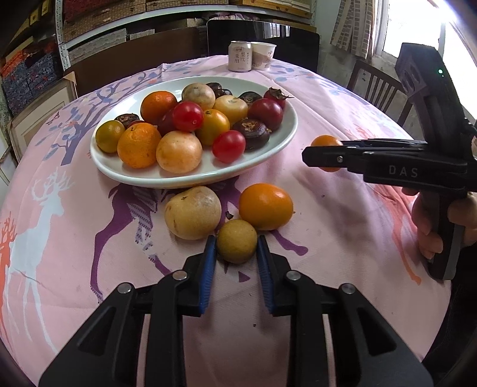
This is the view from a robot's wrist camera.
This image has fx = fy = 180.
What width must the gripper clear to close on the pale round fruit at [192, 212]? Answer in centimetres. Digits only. 4.0
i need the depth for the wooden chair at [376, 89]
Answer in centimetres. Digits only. 58.6
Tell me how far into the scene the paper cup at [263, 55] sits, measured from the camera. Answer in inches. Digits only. 15.4
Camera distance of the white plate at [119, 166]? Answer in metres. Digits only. 0.165
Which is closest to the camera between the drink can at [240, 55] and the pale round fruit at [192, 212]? pale round fruit
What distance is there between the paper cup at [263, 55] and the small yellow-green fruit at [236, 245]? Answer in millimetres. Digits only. 508
